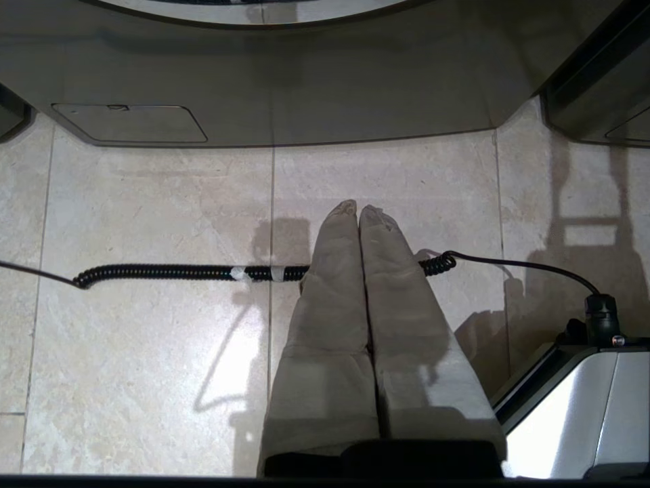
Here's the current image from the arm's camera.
What depth would a depth sensor at the camera report for point 396,67?
46.2 cm

Point 581,278 is how far from the camera?
63.4 cm

Give the depth of point 617,272 relative to the camera.
64.4 cm

distance camera point 609,282
64.2 cm

